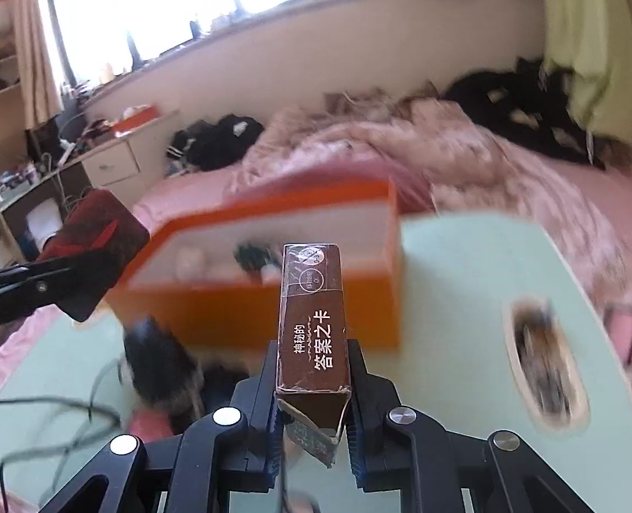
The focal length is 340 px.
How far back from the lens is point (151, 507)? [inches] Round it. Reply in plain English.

Point (151, 507) is at a depth of 2 in.

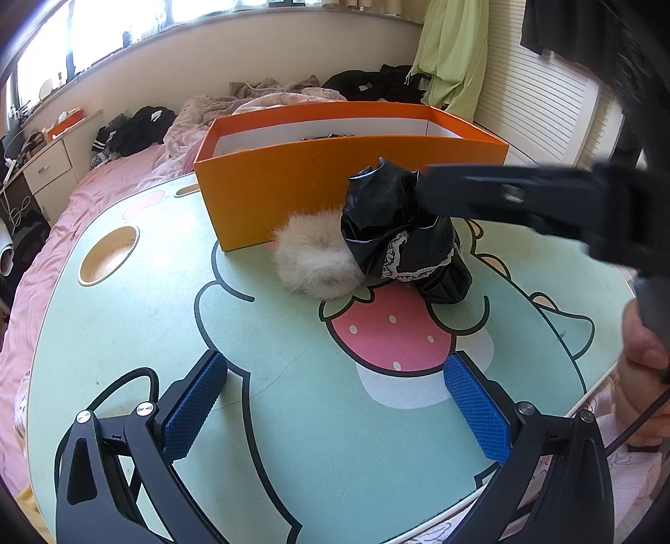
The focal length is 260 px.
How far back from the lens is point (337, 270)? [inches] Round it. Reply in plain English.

Point (337, 270) is at a depth of 5 in.

